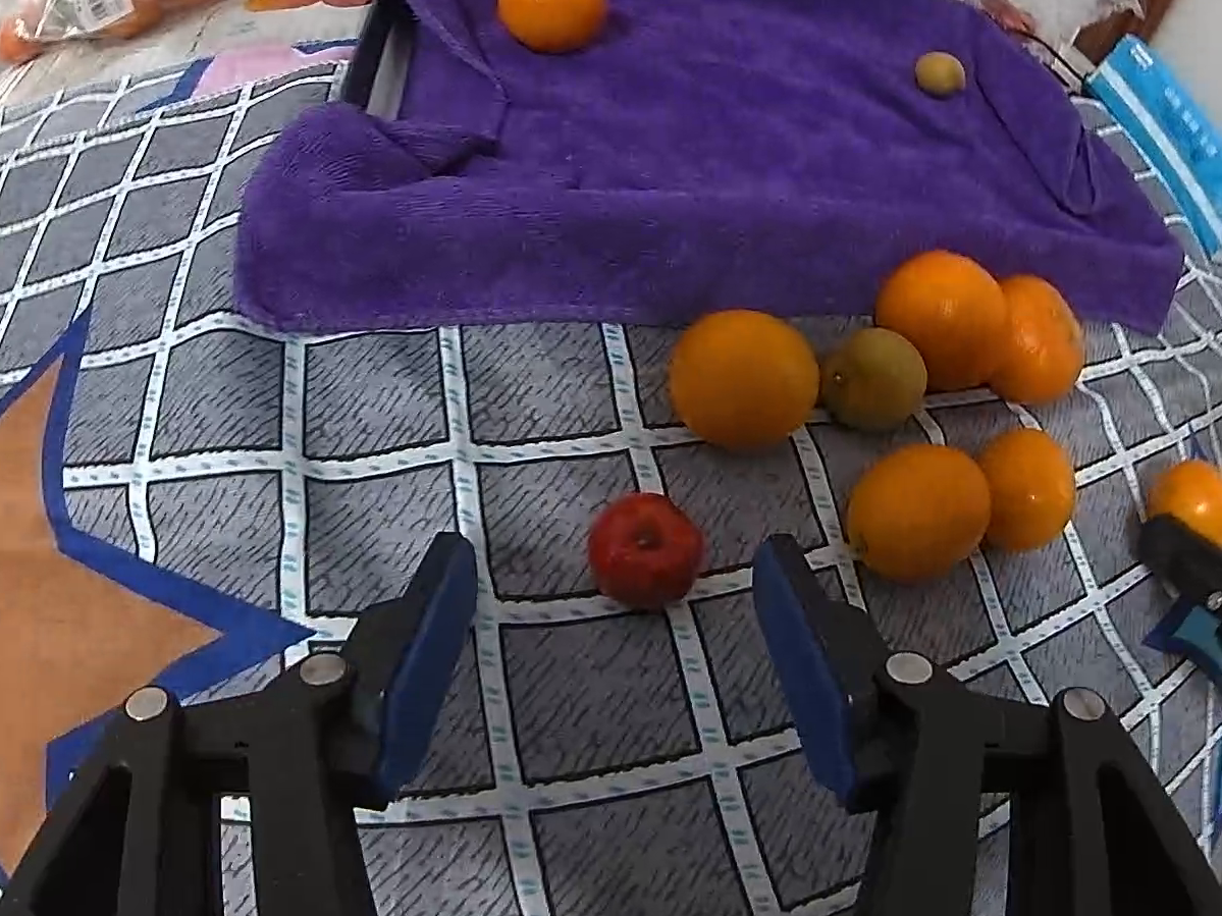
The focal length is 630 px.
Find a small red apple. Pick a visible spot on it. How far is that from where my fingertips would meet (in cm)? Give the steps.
Where the fingertips would meet: pixel (612, 552), depth: about 13.1 cm
Small red apple: pixel (644, 546), depth: about 11.9 cm
Forward = object depth - fingertip depth = 11.9 - 13.1 = -1.2 cm
Right of the fingertips: about 0.6 cm
Down from the fingertips: about -0.4 cm
Total distance = sqrt(forward^2 + right^2 + down^2) = sqrt((-1.2)^2 + 0.6^2 + (-0.4)^2) = 1.4 cm
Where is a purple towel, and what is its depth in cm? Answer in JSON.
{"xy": [746, 142], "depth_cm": 20.9}
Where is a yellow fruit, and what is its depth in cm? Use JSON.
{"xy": [916, 515], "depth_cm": 12.3}
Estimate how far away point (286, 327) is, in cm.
14.4
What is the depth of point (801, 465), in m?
0.15
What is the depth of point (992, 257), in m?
0.17
